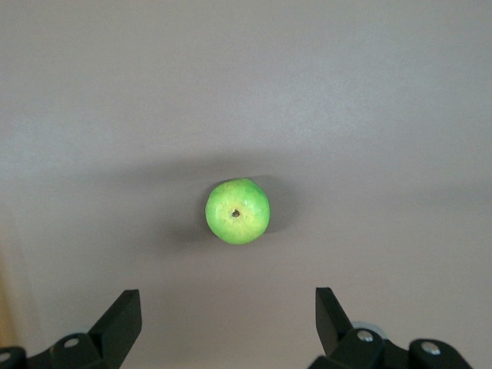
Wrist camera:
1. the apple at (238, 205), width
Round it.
0.07m
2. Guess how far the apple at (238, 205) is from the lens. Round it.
0.33m
